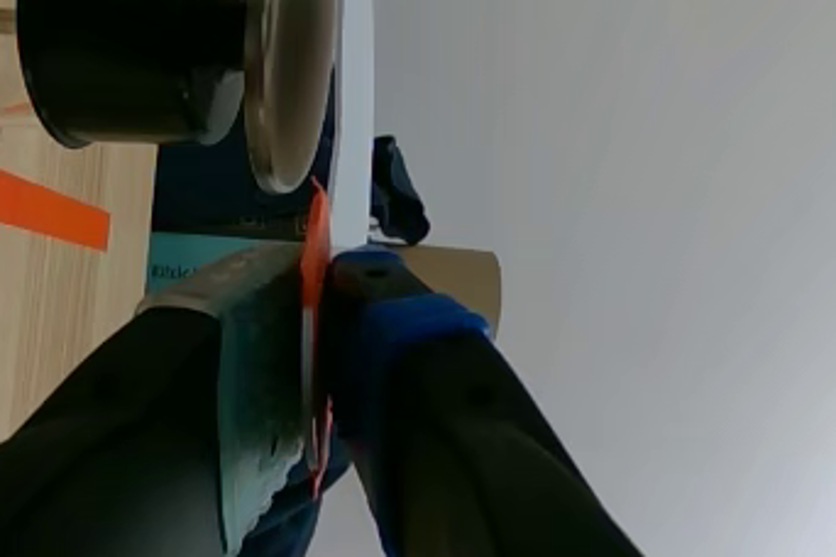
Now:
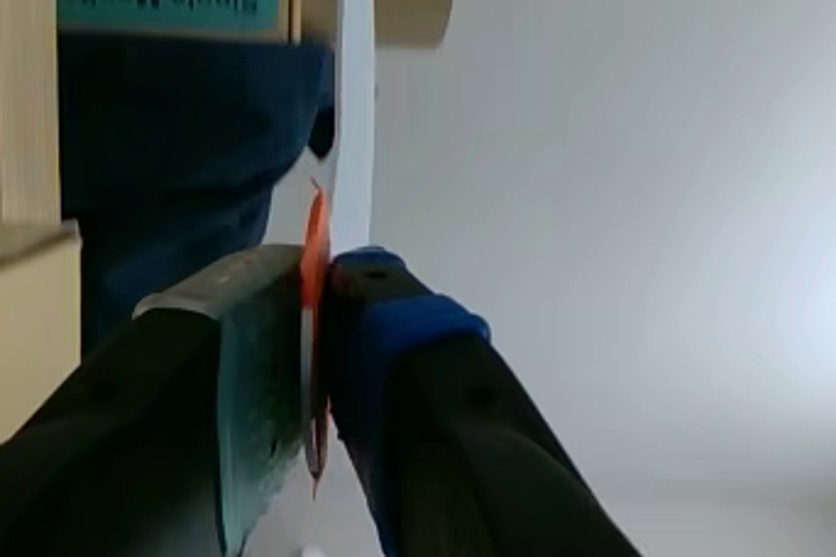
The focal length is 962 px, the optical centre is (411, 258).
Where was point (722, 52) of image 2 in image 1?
[760, 355]
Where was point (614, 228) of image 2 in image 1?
[662, 528]
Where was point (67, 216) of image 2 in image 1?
hidden
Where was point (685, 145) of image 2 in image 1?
[730, 445]
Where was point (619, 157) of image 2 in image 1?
[664, 456]
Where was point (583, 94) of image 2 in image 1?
[625, 393]
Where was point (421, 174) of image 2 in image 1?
hidden
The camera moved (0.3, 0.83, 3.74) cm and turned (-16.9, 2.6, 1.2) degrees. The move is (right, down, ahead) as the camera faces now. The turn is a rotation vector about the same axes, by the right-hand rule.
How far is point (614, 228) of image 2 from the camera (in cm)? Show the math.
Match in image 1: (662, 528)
Lens distortion: small
With the camera's turn undone = (662, 528) rotated by (16.9, -2.6, -1.2) degrees = (610, 232)
Disparity in x = 610 - 614 = -4 px, too small to triangulate
Estimated depth ≈ 151.0 cm
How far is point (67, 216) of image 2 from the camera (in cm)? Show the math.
Match in image 1: hidden, so can't triangulate
Estimated depth ≈ 56.8 cm
